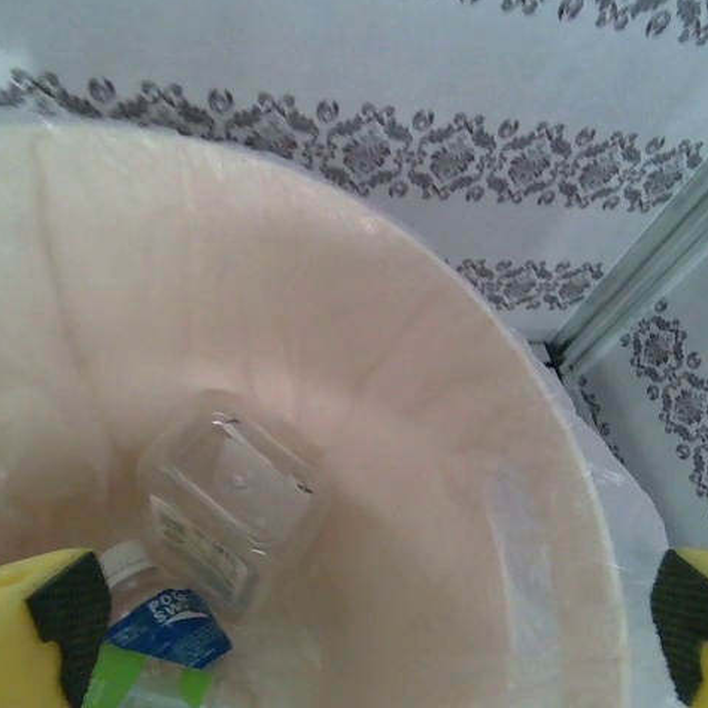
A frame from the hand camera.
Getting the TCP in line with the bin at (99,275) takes 4 inches left and 0 inches up.
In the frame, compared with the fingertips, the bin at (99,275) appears higher.
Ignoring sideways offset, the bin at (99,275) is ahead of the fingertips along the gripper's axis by 6 inches.
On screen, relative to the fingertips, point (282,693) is lower.
